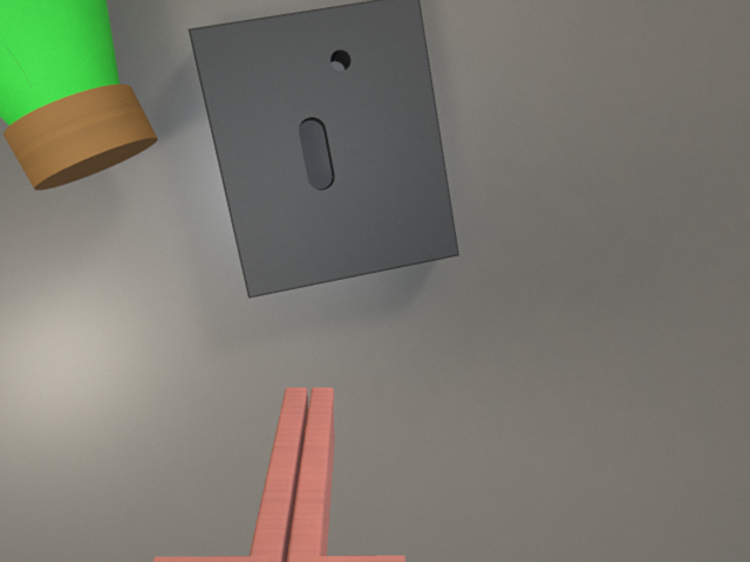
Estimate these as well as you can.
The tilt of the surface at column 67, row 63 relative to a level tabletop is 35°.
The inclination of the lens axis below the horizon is 77°.
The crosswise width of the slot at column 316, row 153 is 7 mm.
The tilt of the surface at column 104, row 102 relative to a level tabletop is 43°.
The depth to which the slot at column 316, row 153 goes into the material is 10 mm.
